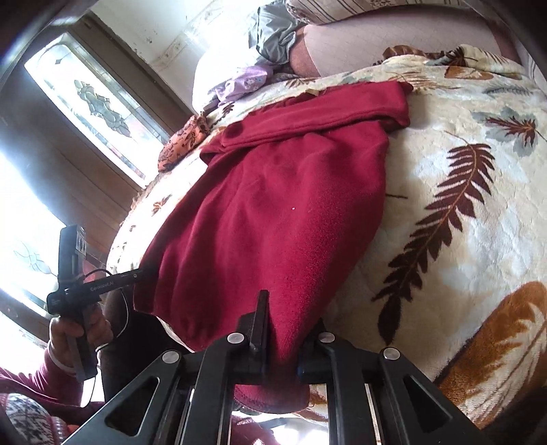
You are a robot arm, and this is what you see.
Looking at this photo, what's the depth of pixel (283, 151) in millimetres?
Roughly 293 millimetres
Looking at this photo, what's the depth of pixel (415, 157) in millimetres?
Roughly 176 millimetres
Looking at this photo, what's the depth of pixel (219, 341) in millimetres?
Roughly 77 millimetres
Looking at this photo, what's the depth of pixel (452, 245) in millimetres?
Roughly 113 millimetres
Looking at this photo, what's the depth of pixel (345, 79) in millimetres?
Roughly 378 millimetres
